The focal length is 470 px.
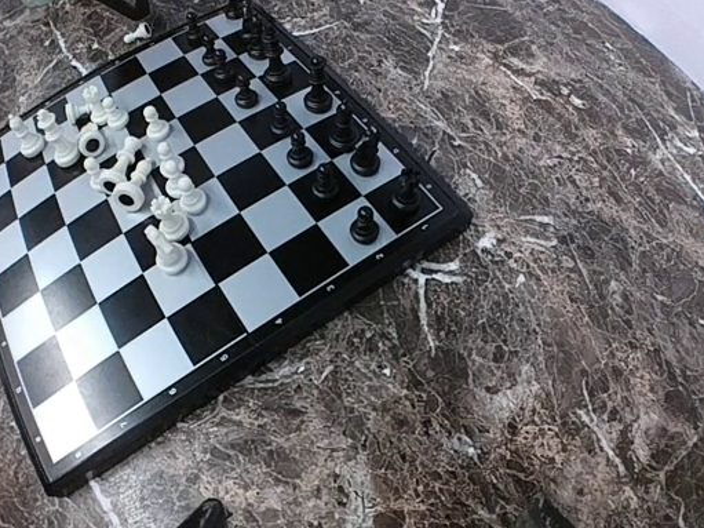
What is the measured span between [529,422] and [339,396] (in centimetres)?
10.2

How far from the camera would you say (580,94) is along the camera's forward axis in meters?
0.340

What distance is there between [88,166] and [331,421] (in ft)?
0.674

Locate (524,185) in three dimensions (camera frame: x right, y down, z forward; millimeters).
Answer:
(113, -53, 296)

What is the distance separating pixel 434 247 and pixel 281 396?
0.117 metres

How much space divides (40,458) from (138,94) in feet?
0.819

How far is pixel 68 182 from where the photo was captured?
0.896ft

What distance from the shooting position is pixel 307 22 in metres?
0.369

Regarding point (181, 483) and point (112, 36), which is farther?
point (112, 36)

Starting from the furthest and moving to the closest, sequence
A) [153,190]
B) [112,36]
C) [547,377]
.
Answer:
[112,36] > [153,190] > [547,377]

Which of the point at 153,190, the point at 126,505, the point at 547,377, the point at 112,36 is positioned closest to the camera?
the point at 126,505

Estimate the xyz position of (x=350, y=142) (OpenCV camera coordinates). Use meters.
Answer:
(-0.001, -0.072, 0.277)

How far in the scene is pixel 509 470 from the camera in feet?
0.715

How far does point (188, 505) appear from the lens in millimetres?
208

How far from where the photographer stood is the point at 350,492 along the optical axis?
21.3 cm

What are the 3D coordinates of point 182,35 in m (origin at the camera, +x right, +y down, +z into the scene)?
(-0.139, -0.187, 0.339)

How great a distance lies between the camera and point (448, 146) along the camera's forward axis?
0.309 m

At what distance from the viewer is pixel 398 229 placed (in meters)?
0.260

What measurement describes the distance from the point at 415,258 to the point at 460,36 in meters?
0.226

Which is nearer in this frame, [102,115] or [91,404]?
[91,404]

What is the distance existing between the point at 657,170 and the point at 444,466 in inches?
10.82

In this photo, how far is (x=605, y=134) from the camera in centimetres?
32.2
